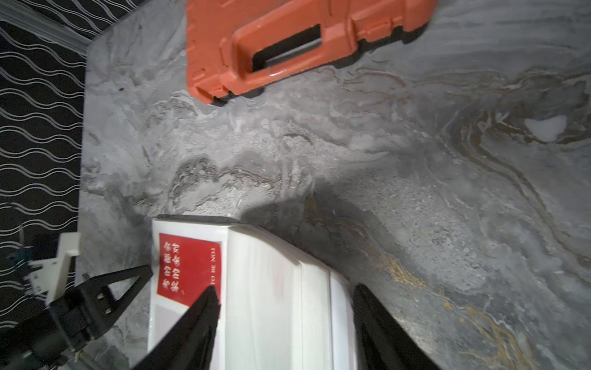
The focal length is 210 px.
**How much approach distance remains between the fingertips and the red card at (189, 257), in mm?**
148 millimetres

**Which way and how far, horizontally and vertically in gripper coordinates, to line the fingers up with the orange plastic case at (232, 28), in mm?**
61 millimetres to the left / 126 millimetres up

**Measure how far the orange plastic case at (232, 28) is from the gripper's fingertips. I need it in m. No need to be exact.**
0.25 metres

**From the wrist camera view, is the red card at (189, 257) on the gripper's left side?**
yep

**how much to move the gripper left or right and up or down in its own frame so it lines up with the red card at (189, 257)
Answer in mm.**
135 millimetres to the left / 128 millimetres down

